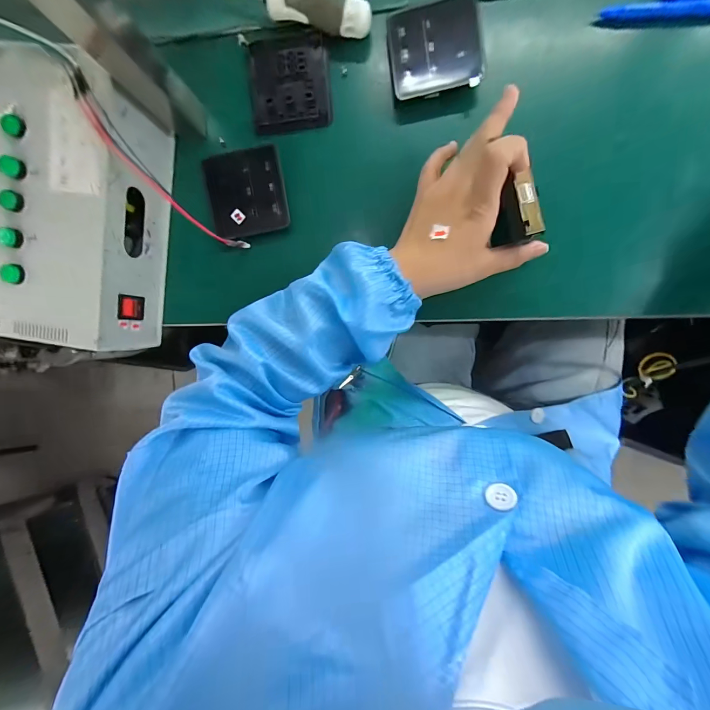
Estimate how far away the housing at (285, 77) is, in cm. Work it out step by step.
Edge pixels: (290, 34), (290, 132)
Real size ≈ 9.8 cm
Size in the image = 132 - 34 = 98 px
Focal length ≈ 310 px
Depth = focal length * real size / size in the image = 310 * 9.8 / 98 = 31.0 cm
